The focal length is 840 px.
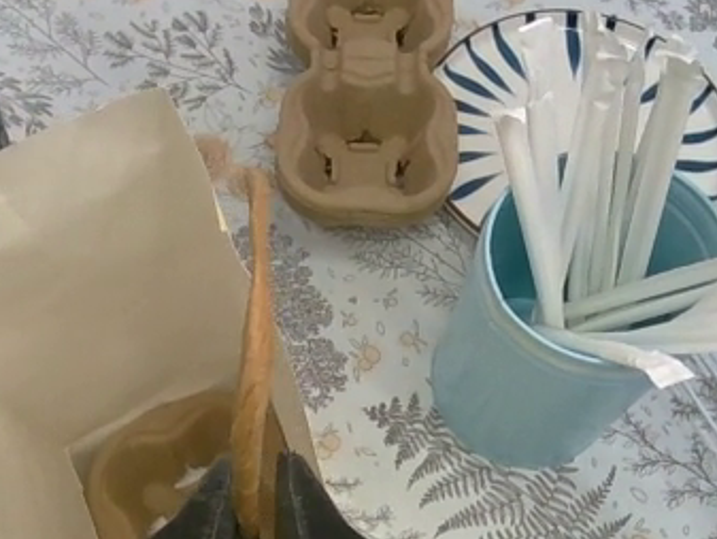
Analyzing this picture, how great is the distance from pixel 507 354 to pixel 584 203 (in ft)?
0.251

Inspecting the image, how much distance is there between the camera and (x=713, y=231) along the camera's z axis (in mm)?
379

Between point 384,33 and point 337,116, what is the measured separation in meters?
0.087

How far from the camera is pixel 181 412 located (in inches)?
15.95

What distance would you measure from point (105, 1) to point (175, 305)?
37.8cm

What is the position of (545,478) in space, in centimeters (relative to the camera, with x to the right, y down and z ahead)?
(10.6, 11.8, 47.7)

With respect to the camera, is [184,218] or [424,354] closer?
[184,218]

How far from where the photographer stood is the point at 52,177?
256 millimetres

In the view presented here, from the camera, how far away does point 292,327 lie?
0.511 metres

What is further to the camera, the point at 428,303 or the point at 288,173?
the point at 428,303

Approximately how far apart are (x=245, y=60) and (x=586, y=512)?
0.375 meters

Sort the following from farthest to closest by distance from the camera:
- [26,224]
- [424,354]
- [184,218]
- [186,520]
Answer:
[424,354] > [184,218] > [26,224] > [186,520]

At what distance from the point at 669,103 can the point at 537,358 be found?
112mm

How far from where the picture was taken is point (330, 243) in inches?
21.23

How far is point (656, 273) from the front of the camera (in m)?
0.408

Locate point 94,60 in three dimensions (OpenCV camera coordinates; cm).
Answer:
(-18.9, -14.9, 59.9)

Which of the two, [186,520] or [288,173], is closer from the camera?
[186,520]

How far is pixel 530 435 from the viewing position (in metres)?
0.433

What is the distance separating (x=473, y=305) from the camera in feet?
1.273

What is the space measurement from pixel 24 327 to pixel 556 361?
0.693 ft

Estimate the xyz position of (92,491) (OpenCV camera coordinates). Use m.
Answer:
(-0.125, 0.104, 0.375)

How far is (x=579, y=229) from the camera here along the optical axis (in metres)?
0.399

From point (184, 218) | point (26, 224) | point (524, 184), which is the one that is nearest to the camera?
point (26, 224)
